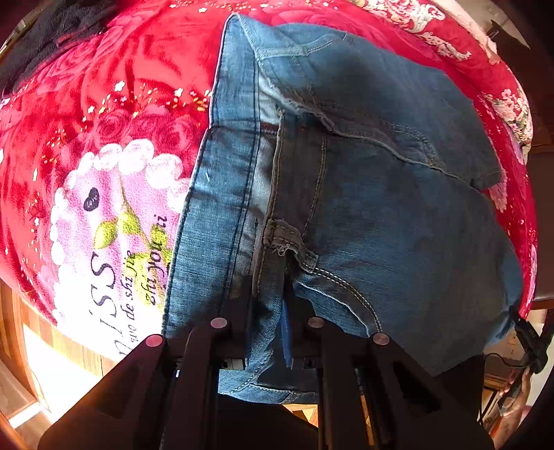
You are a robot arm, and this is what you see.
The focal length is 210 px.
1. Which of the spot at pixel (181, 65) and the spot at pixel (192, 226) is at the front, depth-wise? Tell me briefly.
The spot at pixel (192, 226), it seems.
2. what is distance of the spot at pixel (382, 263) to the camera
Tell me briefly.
Somewhere near 13.7 cm.
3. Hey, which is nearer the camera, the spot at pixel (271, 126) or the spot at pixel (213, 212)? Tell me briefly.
It looks like the spot at pixel (213, 212) is nearer.
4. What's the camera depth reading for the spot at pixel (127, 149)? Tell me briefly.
The spot at pixel (127, 149) sits about 13.8 cm away.
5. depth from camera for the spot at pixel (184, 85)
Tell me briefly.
Approximately 15.9 cm.
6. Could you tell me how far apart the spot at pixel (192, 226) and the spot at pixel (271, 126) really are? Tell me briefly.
Looks like 10.0 cm.
